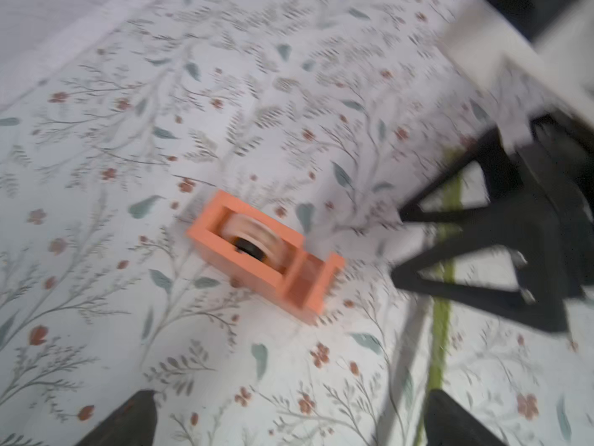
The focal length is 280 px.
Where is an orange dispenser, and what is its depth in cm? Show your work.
Position in the image: (269, 262)
Opposite edges: (197, 218), (326, 291)
Size in pixels = sqrt((326 - 197)**2 + (291 - 218)**2) = 148 px
Actual size ~ 10.6 cm
Distance from the camera = focal length * actual size / size in pixels = 280 * 10.6 / 148 = 20.1 cm
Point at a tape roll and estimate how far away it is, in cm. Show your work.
Position in the image: (241, 231)
Opposite edges: (226, 222), (284, 255)
Size in pixels = sqrt((284 - 226)**2 + (255 - 222)**2) = 67 px
Actual size ~ 4.7 cm
Distance from the camera = focal length * actual size / size in pixels = 280 * 4.7 / 67 = 19.6 cm
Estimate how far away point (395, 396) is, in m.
0.219
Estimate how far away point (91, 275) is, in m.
0.244
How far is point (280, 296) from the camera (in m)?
0.200
